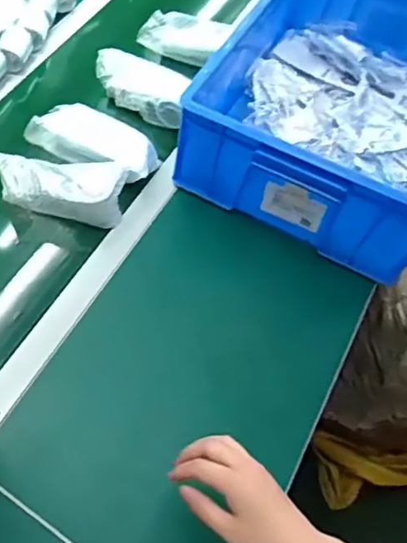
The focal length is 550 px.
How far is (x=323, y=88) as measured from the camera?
93.0 cm

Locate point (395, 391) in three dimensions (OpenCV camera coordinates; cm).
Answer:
(35.9, 22.5, 118.5)

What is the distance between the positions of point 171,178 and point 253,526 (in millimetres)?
501

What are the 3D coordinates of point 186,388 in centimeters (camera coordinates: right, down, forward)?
(-3.1, 16.7, 82.7)

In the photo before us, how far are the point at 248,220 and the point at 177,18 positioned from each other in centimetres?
41.3

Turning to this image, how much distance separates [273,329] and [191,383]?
0.475 feet

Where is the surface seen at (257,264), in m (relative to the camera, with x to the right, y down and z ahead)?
(0.073, -0.014, 0.828)

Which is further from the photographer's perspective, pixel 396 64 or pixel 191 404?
pixel 396 64

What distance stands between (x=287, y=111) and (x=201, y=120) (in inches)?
9.87

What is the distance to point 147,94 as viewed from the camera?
871mm

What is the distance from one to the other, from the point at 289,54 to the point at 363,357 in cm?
60.7

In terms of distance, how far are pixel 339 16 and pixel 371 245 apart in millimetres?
475

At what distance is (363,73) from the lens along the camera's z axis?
0.92 metres

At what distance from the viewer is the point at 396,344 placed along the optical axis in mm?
1172

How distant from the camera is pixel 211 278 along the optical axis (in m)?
0.83

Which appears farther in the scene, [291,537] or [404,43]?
[404,43]

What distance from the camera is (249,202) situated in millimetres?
783

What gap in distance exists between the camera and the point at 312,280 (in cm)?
82.2

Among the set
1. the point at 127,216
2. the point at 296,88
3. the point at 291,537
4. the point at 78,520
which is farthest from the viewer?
the point at 296,88

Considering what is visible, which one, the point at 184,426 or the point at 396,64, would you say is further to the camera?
the point at 396,64

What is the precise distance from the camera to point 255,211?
79.1cm

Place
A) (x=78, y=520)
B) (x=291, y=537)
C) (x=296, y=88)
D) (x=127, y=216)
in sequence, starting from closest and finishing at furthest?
(x=291, y=537) → (x=78, y=520) → (x=127, y=216) → (x=296, y=88)

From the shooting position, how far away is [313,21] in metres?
1.00
